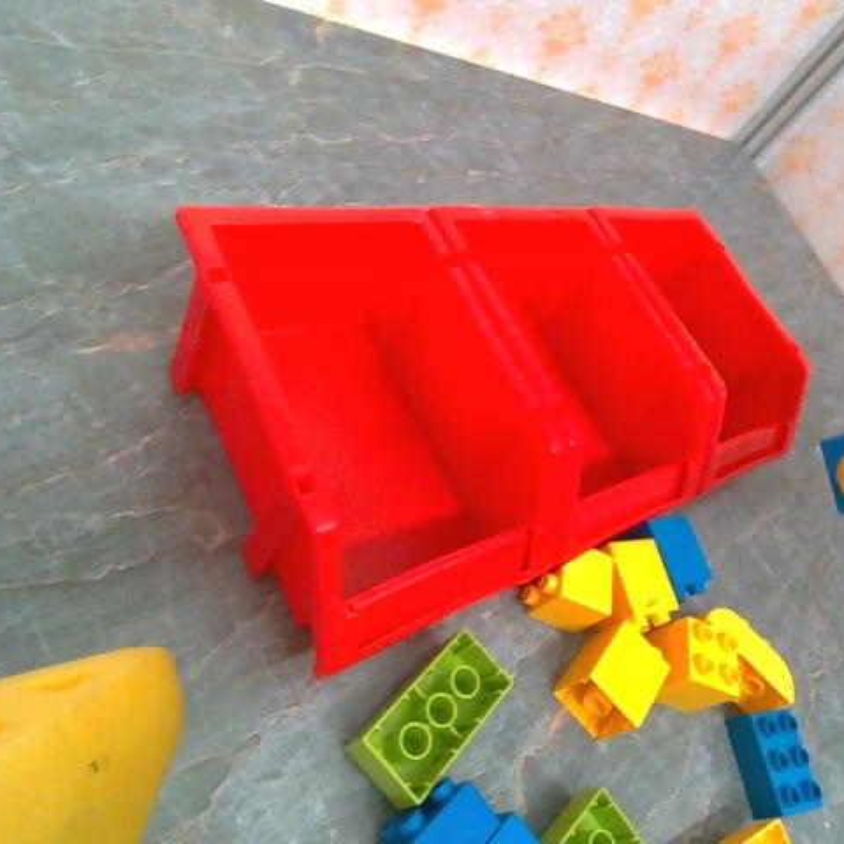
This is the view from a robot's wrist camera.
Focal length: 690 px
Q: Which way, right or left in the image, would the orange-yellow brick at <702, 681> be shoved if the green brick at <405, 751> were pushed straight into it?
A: right
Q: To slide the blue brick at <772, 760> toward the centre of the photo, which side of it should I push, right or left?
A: right
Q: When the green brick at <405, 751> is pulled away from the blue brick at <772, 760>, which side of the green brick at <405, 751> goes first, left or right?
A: left
